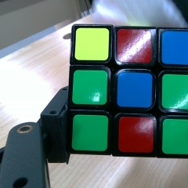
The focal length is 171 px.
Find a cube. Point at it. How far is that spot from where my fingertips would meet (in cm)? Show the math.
Where the fingertips would meet: pixel (125, 97), depth ≈ 11.2 cm
Cube: pixel (134, 89), depth ≈ 8.1 cm
Ahead = object depth − fingertip depth = 8.1 − 11.2 = -3.1 cm
Right of the fingertips ≈ 0.2 cm
Down from the fingertips ≈ -0.4 cm
Total distance = √(ahead² + right² + down²) = √((-3.1)² + 0.2² + (-0.4)²) = 3.1 cm
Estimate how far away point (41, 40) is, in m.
0.479
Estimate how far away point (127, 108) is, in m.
0.081
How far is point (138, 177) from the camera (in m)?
0.159
